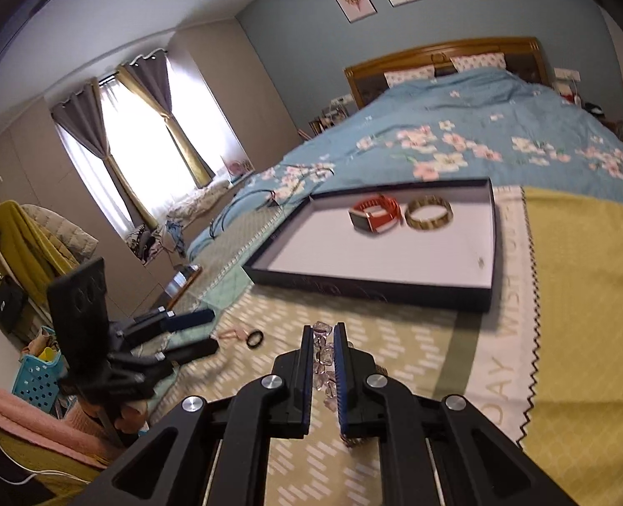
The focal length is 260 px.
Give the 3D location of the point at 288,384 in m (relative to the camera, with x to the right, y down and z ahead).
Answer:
(-0.008, 0.043, 0.077)

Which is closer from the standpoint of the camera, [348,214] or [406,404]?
[406,404]

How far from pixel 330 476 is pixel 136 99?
2965 mm

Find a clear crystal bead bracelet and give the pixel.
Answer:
(325, 359)

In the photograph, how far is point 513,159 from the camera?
1.506 feet

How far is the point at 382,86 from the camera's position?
1843mm

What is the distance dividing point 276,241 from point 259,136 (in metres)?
2.507

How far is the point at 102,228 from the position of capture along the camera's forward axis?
1.494 meters

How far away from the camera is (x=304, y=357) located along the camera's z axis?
9.1 centimetres

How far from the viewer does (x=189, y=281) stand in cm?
45.4

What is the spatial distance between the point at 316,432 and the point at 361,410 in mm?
126

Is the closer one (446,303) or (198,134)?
(446,303)

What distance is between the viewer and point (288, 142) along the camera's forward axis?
2.806 m

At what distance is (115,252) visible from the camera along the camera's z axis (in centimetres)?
158.5

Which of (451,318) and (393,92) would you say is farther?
(393,92)

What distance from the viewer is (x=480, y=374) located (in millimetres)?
135

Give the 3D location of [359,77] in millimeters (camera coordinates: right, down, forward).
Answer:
(423, -1634, 1933)

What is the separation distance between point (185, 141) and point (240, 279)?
98.29 inches
